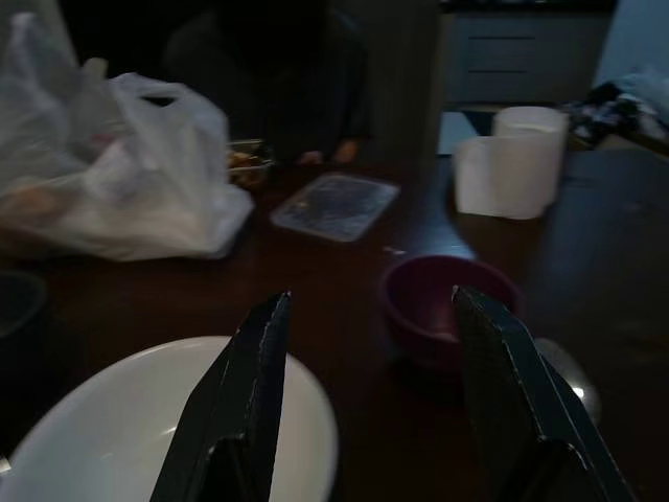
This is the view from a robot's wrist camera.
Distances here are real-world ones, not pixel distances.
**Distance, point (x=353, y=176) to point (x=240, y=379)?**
0.561 m

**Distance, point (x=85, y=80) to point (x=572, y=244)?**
0.569 m

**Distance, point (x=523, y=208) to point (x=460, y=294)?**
0.446 m

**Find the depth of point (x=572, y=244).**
0.460 m

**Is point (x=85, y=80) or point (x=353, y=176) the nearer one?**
point (x=85, y=80)

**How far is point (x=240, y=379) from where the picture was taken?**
0.074 m

